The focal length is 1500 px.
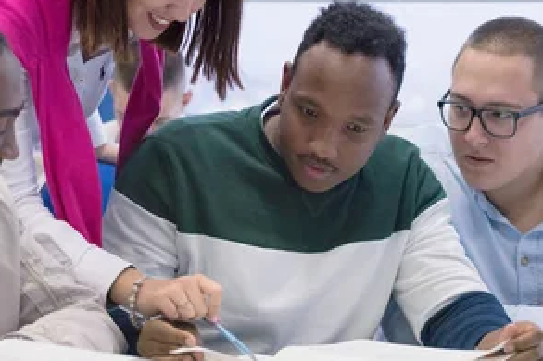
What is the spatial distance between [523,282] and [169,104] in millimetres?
1620

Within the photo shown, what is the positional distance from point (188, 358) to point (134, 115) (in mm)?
653

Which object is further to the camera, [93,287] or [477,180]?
[477,180]

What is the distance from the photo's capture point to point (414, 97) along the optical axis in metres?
3.77

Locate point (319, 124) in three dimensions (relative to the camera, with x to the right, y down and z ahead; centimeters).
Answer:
(6, -7, 198)

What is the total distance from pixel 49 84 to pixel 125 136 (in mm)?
217

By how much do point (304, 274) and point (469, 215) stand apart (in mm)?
431

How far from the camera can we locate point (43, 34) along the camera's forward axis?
2016 millimetres

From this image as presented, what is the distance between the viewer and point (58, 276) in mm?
1763

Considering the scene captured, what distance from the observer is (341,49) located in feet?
6.51

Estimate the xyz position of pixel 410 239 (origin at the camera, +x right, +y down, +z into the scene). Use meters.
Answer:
(0.19, 0.08, 2.08)

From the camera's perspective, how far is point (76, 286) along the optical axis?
1.76 metres

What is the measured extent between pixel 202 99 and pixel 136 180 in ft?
7.06

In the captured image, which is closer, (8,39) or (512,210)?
(8,39)

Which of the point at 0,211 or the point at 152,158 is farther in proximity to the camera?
the point at 152,158

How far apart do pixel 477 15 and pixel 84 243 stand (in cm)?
206

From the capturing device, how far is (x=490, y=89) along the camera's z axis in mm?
2285

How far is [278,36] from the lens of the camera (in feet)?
13.2

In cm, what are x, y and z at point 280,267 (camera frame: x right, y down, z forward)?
(1, 12, 200)

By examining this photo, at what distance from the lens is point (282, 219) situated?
80.1 inches

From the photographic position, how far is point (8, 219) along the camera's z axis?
1.73 meters
